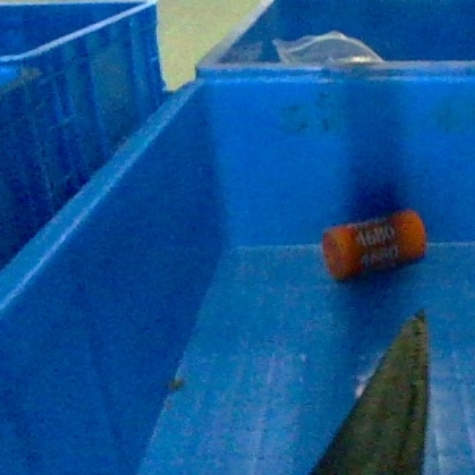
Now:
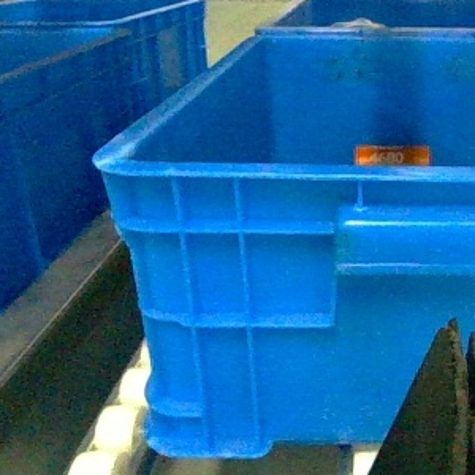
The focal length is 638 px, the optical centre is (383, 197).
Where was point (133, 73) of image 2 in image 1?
[56, 114]
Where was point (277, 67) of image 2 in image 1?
[223, 119]
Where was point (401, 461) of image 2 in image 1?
on the gripper
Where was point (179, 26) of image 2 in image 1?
[121, 41]
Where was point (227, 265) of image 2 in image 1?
out of view
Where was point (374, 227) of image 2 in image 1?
out of view
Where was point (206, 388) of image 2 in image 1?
out of view
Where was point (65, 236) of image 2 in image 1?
out of view
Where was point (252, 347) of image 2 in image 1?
out of view
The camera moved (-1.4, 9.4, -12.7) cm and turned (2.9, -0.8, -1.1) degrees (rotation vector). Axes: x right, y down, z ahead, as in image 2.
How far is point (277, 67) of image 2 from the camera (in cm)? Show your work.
Match in image 1: (223, 119)
Lens distortion: small
Corrected for the turn = (223, 119) rotated by (-2.9, 0.8, 1.1) degrees = (234, 149)
Parallax in y = 149 - 67 = 82 px
Pixels from centre = 149 - 197 = -48 px
Depth = (focal length × move down - pixels from centre × move ahead) / parallax = (638 × 9.4 - (-48) × (-12.7)) / 82 = (5997.2 - 609.6) / 82 = 5387.6 / 82 = 65.7 cm
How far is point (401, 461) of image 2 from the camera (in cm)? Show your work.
Match in image 1: it moves with the camera, so can't triangulate
Depth by eye ≈ 6.9 cm
